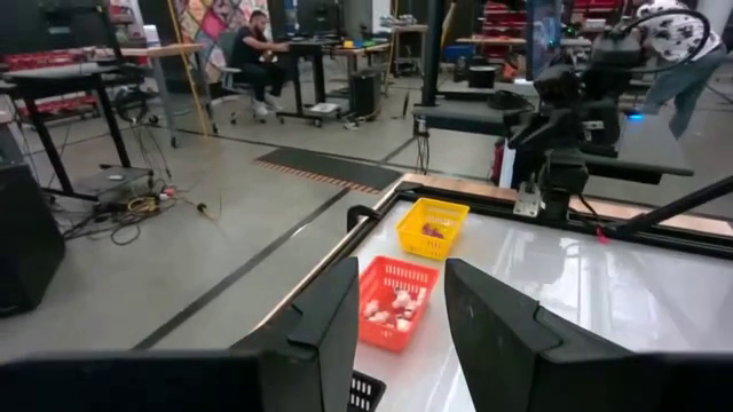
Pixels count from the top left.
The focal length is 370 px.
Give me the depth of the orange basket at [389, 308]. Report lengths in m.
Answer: 0.596 m.
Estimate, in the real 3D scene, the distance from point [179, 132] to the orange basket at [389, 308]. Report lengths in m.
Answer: 4.703 m.
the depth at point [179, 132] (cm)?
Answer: 450.9 cm.
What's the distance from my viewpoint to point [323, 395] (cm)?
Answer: 6.1 cm.
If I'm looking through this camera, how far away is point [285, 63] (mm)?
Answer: 4728 mm.
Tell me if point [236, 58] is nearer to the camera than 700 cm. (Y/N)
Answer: Y.
